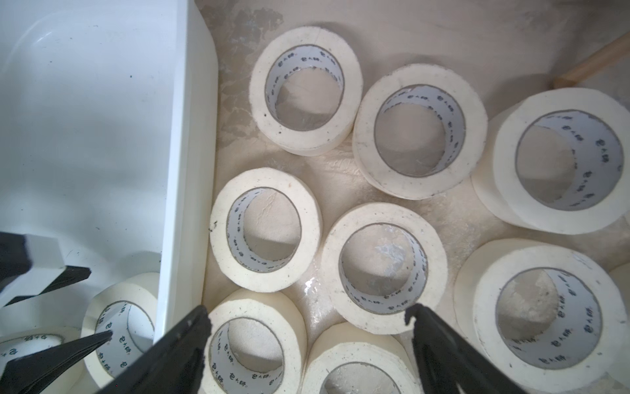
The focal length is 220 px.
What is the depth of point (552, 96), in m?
0.190
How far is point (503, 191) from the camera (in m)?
0.195
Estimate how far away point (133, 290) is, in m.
0.239
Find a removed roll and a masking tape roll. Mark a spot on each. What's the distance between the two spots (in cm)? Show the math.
Removed roll: pixel (263, 275), depth ≈ 22.5 cm
Masking tape roll: pixel (309, 47), depth ≈ 22.3 cm
Offset in the image plane ≈ 22.0 cm
Depth offset = 22.5 − 22.3 = 0.2 cm
Distance = √(offset in the image plane² + depth offset²) = √(22.0² + 0.2²) = 22.0 cm
